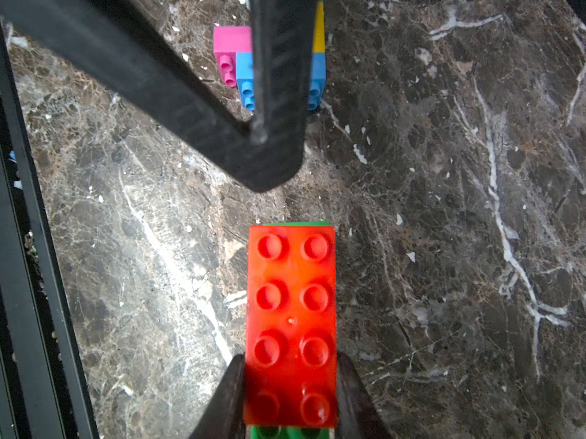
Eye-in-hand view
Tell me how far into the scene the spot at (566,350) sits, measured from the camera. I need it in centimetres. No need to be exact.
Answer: 19 centimetres or so.
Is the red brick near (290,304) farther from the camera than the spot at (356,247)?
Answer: No.
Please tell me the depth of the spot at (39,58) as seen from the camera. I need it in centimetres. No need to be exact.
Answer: 20 centimetres from the camera.
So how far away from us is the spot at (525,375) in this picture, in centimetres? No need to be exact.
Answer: Roughly 19 centimetres.
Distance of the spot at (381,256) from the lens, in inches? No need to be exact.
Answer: The camera is 8 inches from the spot at (381,256).
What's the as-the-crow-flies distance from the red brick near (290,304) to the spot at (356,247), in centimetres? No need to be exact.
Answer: 13 centimetres or so.
